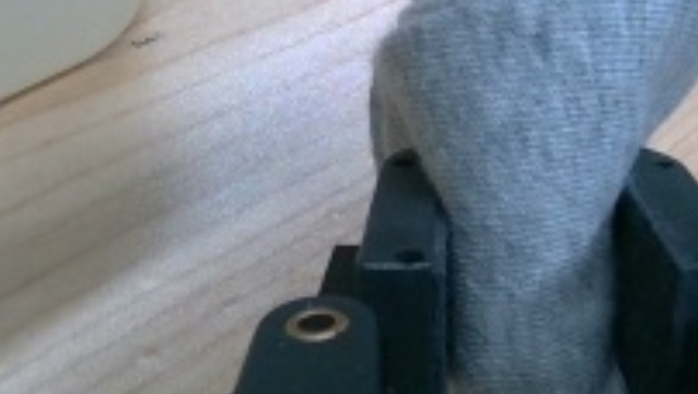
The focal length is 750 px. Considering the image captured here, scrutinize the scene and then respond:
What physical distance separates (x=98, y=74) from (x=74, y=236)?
3.4 centimetres

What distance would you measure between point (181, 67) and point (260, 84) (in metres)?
0.016

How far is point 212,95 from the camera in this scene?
15.8cm

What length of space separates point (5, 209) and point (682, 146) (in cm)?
14.8

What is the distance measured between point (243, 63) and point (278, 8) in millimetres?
17

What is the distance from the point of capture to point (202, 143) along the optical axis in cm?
15.3

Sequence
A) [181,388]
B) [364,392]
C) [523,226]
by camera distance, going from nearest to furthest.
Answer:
1. [364,392]
2. [523,226]
3. [181,388]

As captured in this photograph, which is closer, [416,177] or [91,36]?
[416,177]

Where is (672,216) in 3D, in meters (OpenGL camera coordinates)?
(0.035, -0.002, -0.078)

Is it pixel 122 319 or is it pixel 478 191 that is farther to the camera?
pixel 122 319

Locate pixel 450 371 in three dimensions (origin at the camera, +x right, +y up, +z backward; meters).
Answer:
(0.012, -0.021, -0.089)

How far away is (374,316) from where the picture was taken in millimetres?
71

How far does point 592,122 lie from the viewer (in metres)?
0.080

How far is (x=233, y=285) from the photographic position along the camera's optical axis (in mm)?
142

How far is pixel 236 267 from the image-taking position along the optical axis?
144 mm

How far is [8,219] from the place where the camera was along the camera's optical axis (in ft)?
0.456

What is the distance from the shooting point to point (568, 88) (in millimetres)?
78
